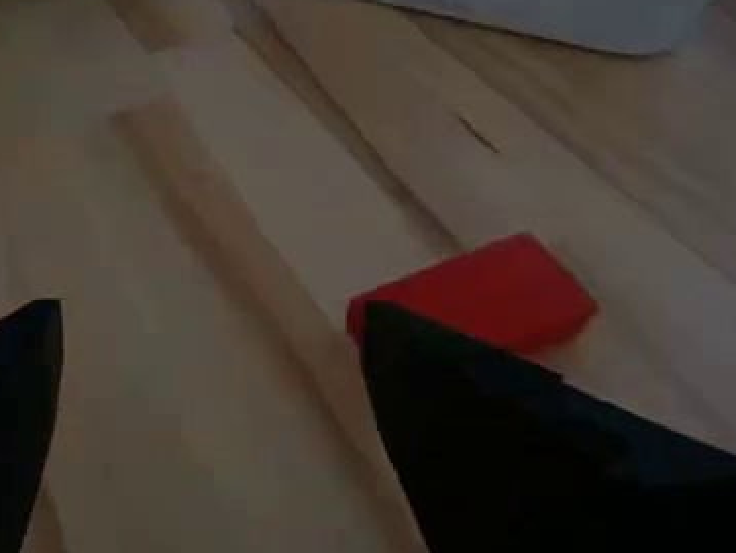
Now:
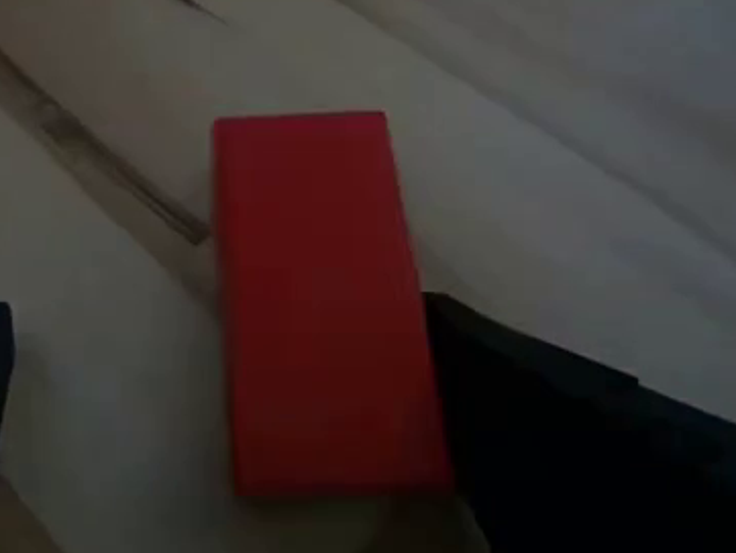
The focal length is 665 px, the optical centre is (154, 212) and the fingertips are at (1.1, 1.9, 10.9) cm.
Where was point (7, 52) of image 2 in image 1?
[371, 143]
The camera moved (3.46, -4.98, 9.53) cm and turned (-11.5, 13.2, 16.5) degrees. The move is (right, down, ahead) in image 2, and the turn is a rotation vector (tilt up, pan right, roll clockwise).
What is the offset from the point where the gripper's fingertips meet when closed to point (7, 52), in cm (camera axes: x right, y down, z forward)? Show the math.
Match in image 1: (371, 143)
Lens distortion: small
Without the rotation = (371, 143) rotated by (11.5, -13.2, -16.5) degrees = (171, -28)
Shift in x = 171 − 7 = 164 px
Pixels from centre = 171 − 154 = 17 px
Depth = (focal length × move right − pixels from centre × move ahead) ÷ shift = (665 × 3.46 − 17 × 9.53) ÷ 164 = (2300.9 − 162.01) ÷ 164 = 2138.89 ÷ 164 = 13.0 cm
Right of the camera = (x − centre x) × depth ÷ focal length = (7 − 154) × 13.0 ÷ 665 = -2.9 cm
Down from the camera = (y − centre y) × depth ÷ focal length = (52 − 212) × 13.0 ÷ 665 = -3.1 cm
Offset = (right, down, depth) − fingertips = (-2.9, -3.1, 13.0) − (1.1, 1.9, 10.9) = (-4.0, -5.0, 2.1) cm
Would the fingertips close on that exact spot? no
